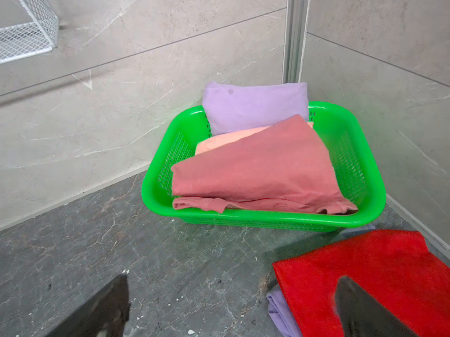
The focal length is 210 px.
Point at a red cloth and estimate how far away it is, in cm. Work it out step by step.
Position in the image: (272, 171)
Edges: (177, 163), (331, 164)
Apparent size = sqrt((331 - 177)**2 + (164 - 163)**2) = 154 px
Physical size ~ 25.2 cm
Distance from the camera = focal length * physical size / apparent size = 210 * 25.2 / 154 = 34.4 cm
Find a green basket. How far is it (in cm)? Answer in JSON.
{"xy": [338, 128], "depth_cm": 42.0}
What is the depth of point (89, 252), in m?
0.387
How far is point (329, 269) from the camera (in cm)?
28.6
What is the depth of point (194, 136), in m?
0.474
